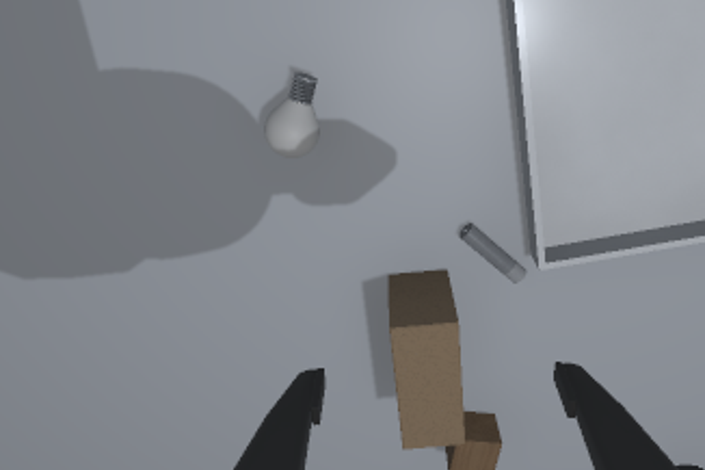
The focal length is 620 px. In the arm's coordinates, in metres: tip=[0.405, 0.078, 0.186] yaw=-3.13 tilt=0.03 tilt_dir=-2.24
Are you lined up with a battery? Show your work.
Battery: pixel (491, 252)
Going straight down, the gripper lands at: (409, 160)
Offset right in the picture ≈ 0.044 m
Offset up in the picture ≈ -0.051 m
Picture right, in the arm's axes = (cos(yaw), sin(yaw)) = (cos(-3.13), sin(-3.13)) = (-1.000, -0.012)
Picture up, in the arm's axes = (-sin(yaw), cos(yaw)) = (0.012, -1.000)
Move = offset right × picture right + offset up × picture up = 0.044 × (-1.000, -0.012) + (-0.051) × (0.012, -1.000) = (-0.045, 0.050) m
New position = tip + move = (0.405, 0.078) + (-0.045, 0.050) = (0.360, 0.128) m
Length of the move = √((-0.045)² + 0.050²) = 0.067 m
Lined up (within 0.02 m)? 0.067 ≥ 0.02, so no
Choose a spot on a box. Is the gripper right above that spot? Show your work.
Box: pixel (427, 358)
Going straight down, the gripper lands at: (409, 160)
Offset right in the picture ≈ 0.005 m
Offset up in the picture ≈ -0.086 m
Picture right, in the arm's axes = (cos(yaw), sin(yaw)) = (cos(-3.13), sin(-3.13)) = (-1.000, -0.012)
Picture up, in the arm's axes = (-sin(yaw), cos(yaw)) = (0.012, -1.000)
Move = offset right × picture right + offset up × picture up = 0.005 × (-1.000, -0.012) + (-0.086) × (0.012, -1.000) = (-0.006, 0.086) m
New position = tip + move = (0.405, 0.078) + (-0.006, 0.086) = (0.399, 0.164) m
Length of the move = √((-0.006)² + 0.086²) = 0.086 m
Lined up (within 0.02 m)? 0.086 ≥ 0.02, so no
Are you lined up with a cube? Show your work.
Cube: pixel (476, 447)
Going straight down, the gripper lands at: (409, 160)
Offset right in the picture ≈ 0.037 m
Offset up in the picture ≈ -0.174 m
Picture right, in the arm's axes = (cos(yaw), sin(yaw)) = (cos(-3.13), sin(-3.13)) = (-1.000, -0.012)
Picture up, in the arm's axes = (-sin(yaw), cos(yaw)) = (0.012, -1.000)
Move = offset right × picture right + offset up × picture up = 0.037 × (-1.000, -0.012) + (-0.174) × (0.012, -1.000) = (-0.039, 0.174) m
New position = tip + move = (0.405, 0.078) + (-0.039, 0.174) = (0.366, 0.252) m
Length of the move = √((-0.039)² + 0.174²) = 0.178 m
Lined up (within 0.02 m)? 0.178 ≥ 0.02, so no
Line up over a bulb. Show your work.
Bulb: pixel (295, 120)
Going straight down, the gripper lands at: (409, 160)
Offset right in the picture ≈ -0.055 m
Offset up in the picture ≈ 0.029 m
Picture right, in the arm's axes = (cos(yaw), sin(yaw)) = (cos(-3.13), sin(-3.13)) = (-1.000, -0.012)
Picture up, in the arm's axes = (-sin(yaw), cos(yaw)) = (0.012, -1.000)
Move = offset right × picture right + offset up × picture up = -0.055 × (-1.000, -0.012) + 0.029 × (0.012, -1.000) = (0.055, -0.028) m
New position = tip + move = (0.405, 0.078) + (0.055, -0.028) = (0.460, 0.050) m
Length of the move = √(0.055² + (-0.028)²) = 0.062 m
Lined up before moving (within 0.02 m)? 0.062 ≥ 0.02, so no
